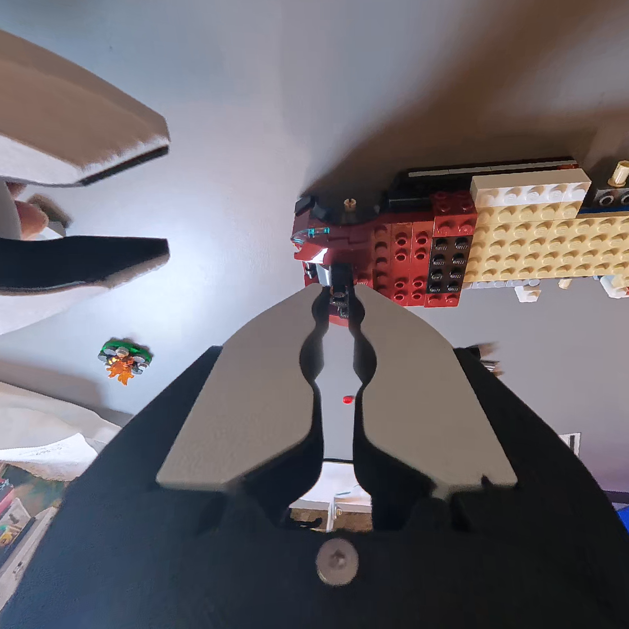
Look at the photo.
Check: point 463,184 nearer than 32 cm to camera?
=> yes
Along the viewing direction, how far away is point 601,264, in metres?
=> I'd say 0.148 m.
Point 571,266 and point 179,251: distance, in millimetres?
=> Estimated: 184 mm.
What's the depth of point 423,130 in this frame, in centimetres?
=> It's 13.5 cm away.
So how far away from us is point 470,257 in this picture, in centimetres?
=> It's 14.8 cm away.
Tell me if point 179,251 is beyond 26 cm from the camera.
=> no
